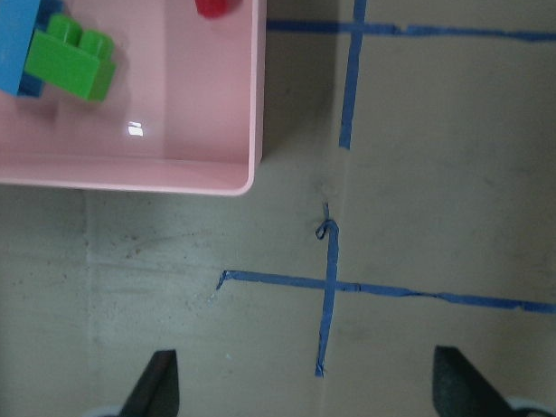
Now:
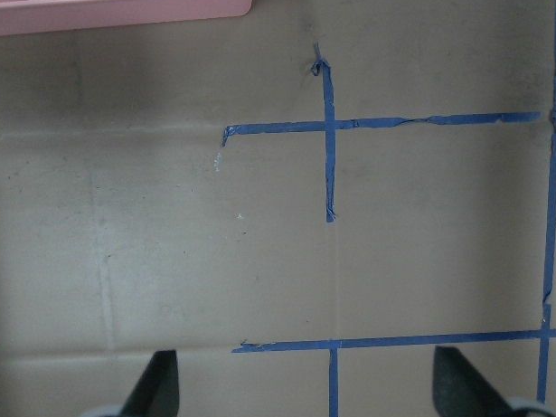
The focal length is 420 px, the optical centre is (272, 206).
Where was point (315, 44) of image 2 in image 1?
[324, 204]
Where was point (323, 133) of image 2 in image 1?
[322, 291]
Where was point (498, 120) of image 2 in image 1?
[517, 308]
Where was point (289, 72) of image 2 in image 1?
[294, 228]
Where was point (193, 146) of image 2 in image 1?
[189, 284]
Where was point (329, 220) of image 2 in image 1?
[317, 376]
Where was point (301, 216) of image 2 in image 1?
[290, 367]
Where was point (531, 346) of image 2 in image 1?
out of view
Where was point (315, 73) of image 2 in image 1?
[322, 234]
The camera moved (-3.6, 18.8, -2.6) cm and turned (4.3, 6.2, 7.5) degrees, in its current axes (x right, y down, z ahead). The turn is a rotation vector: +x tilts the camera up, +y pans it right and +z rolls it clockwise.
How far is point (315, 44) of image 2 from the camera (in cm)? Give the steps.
In image 1: (324, 204)
Lens distortion: small
With the camera's turn undone = (324, 204) rotated by (-4.3, -6.2, -7.5) degrees = (280, 232)
Parallax in y = 232 - 44 = 188 px
Pixels from centre = 232 - 206 = 26 px
Depth = (focal length * move down - pixels from centre * move ahead) / parallax = (420 * 18.8 - 26 * (-2.6)) / 188 = (7896 - (-67.6)) / 188 = 7963.6 / 188 = 42.4 cm
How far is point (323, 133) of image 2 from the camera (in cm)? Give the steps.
In image 1: (322, 291)
Lens distortion: small
With the camera's turn undone = (322, 291) rotated by (-4.3, -6.2, -7.5) degrees = (290, 319)
Parallax in y = 319 - 133 = 186 px
Pixels from centre = 319 - 206 = 113 px
Depth = (focal length * move down - pixels from centre * move ahead) / parallax = (420 * 18.8 - 113 * (-2.6)) / 186 = (7896 - (-293.8)) / 186 = 8189.8 / 186 = 44.0 cm
